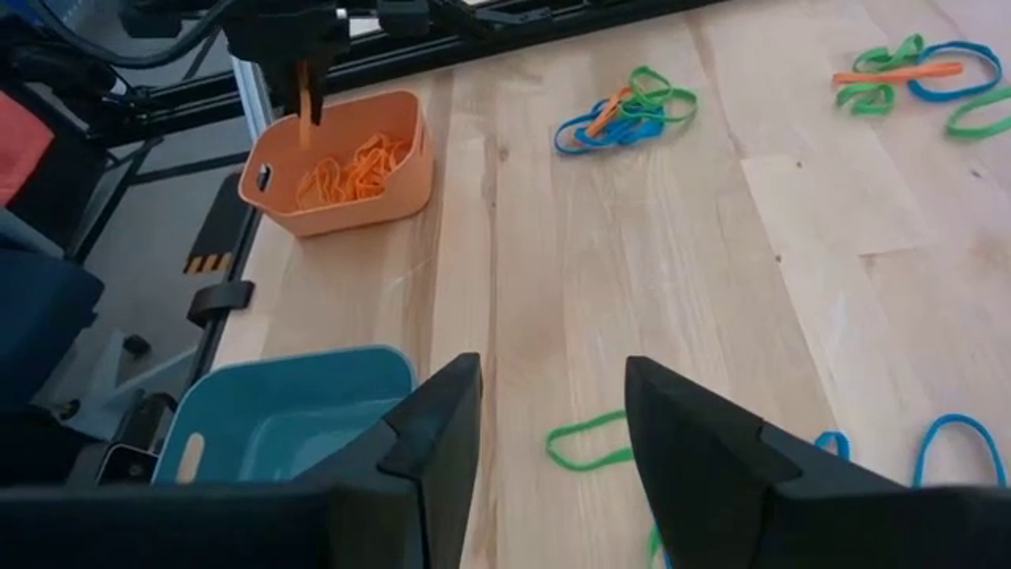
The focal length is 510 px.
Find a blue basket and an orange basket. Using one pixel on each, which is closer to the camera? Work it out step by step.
Blue basket: at (275, 411), depth ≈ 34.7 cm
Orange basket: at (384, 113), depth ≈ 44.9 cm
Comparison: 34.7 < 44.9
Closer to the camera: blue basket
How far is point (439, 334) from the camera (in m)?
0.362
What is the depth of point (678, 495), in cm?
8.0
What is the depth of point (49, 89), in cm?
56.4
